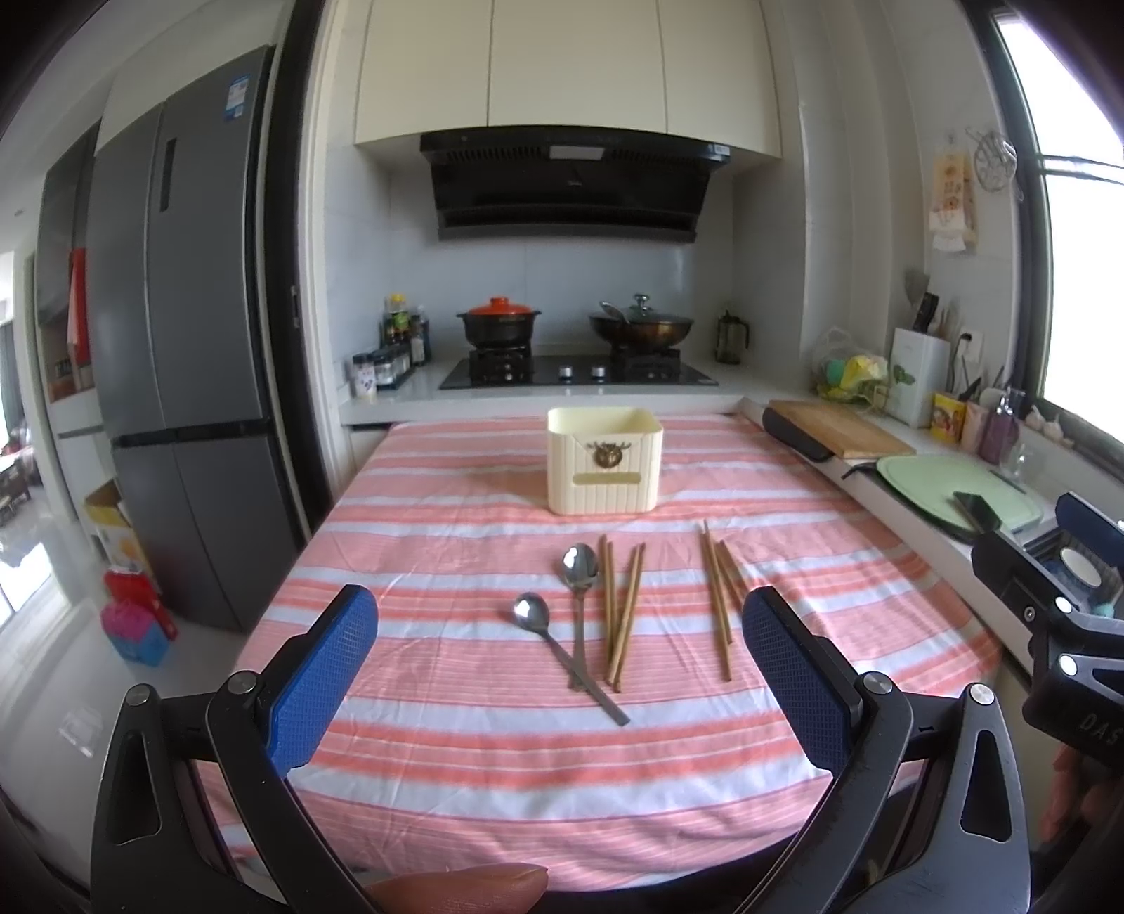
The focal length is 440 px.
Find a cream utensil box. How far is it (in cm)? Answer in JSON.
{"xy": [603, 452], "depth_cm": 59.0}
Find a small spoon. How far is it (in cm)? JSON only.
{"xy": [528, 607], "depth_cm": 42.3}
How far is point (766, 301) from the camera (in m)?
1.24
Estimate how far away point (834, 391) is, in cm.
100.9
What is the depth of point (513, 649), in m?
0.40
